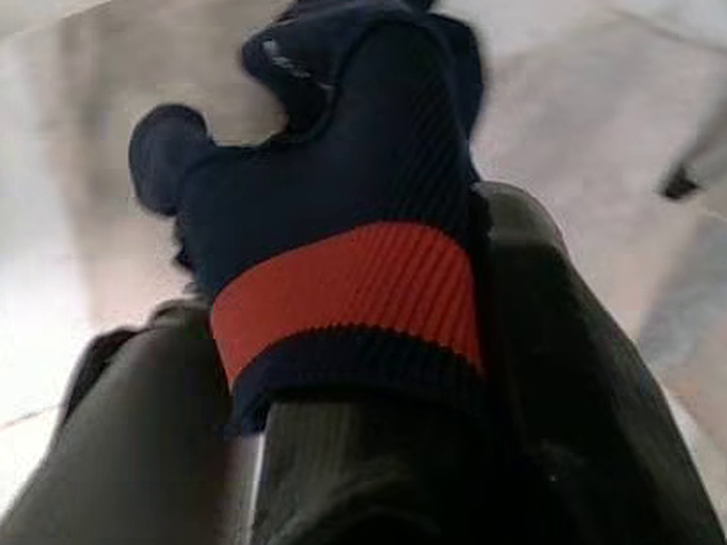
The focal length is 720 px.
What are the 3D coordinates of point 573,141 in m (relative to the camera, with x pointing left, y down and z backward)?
(-0.194, -0.122, -0.659)

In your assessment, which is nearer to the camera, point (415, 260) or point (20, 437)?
point (415, 260)

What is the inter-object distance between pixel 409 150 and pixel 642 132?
2.150ft

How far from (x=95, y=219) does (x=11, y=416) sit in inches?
7.70

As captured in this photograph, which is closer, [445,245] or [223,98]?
[445,245]

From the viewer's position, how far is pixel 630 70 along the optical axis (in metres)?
0.651

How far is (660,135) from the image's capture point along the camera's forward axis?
669 millimetres

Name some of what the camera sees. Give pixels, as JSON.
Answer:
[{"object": "red band", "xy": [352, 283]}]

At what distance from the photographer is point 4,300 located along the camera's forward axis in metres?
0.627

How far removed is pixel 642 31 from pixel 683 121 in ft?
0.310

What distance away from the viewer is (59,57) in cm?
58.7

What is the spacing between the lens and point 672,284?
0.713 m

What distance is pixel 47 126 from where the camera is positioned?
0.598 meters

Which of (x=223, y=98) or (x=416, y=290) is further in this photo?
(x=223, y=98)

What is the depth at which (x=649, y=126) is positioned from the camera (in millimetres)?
666

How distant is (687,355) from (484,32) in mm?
387

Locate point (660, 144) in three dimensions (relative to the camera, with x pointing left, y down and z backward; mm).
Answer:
(-280, -121, -672)

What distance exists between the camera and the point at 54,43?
1.915ft
